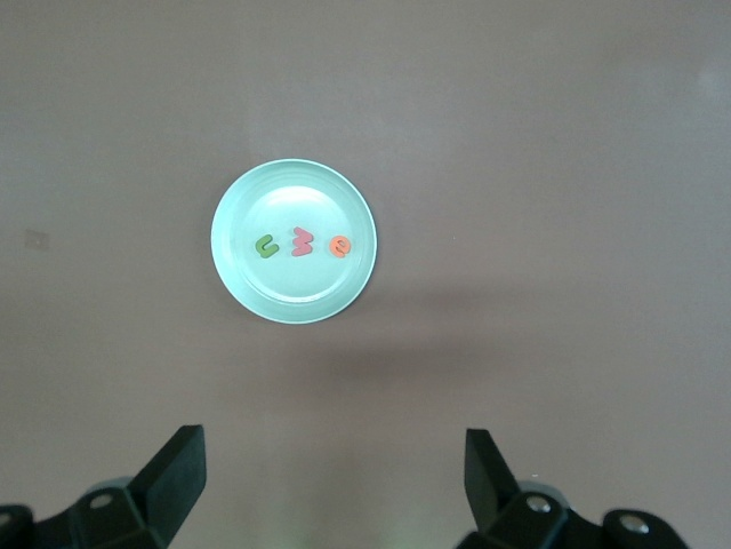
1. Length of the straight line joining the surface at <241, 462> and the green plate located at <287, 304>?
Straight line: 9.4 inches.
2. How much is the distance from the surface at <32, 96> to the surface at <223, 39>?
Approximately 9.5 inches.
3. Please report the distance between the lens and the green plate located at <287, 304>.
Its depth is about 21.8 inches.
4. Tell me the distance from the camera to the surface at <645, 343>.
It's 22.7 inches away.
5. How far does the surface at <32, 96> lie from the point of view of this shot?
Somewhere near 20.7 inches.
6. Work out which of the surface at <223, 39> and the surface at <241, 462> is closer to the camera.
The surface at <223, 39>, I think.
